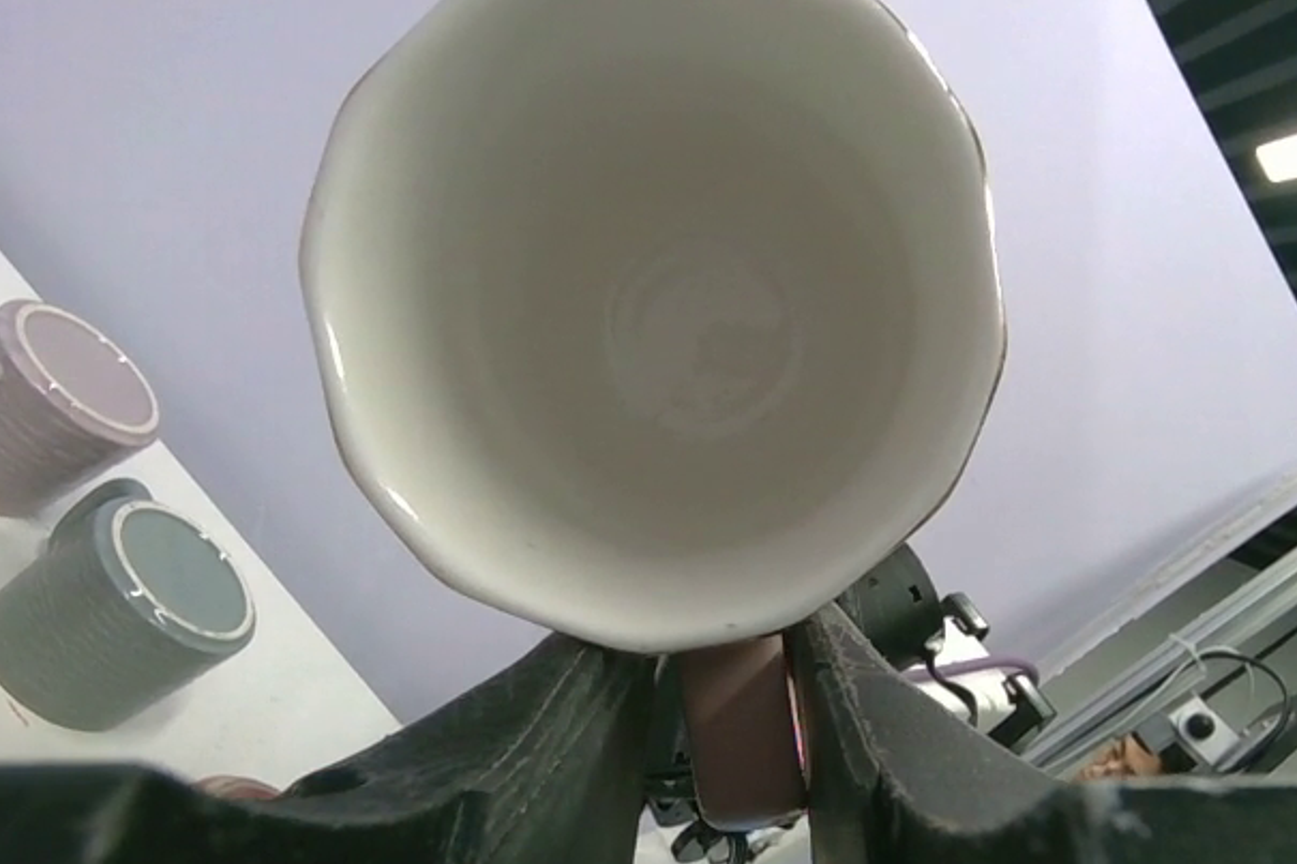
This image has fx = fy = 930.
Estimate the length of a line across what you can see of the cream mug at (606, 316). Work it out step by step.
True span ≈ 8.6 cm
Edges: (320, 175), (951, 486)
Span in pixels = √((951 - 320)² + (486 - 175)²) = 703 px
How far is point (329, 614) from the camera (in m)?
0.79
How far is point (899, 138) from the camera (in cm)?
12.4
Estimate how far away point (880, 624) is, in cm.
31.9
